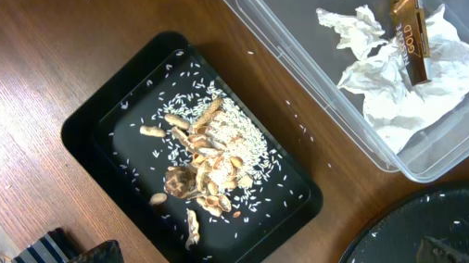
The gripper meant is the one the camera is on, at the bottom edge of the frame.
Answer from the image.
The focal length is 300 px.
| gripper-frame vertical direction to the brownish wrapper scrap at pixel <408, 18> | up |
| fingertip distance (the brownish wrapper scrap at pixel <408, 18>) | 33 cm |
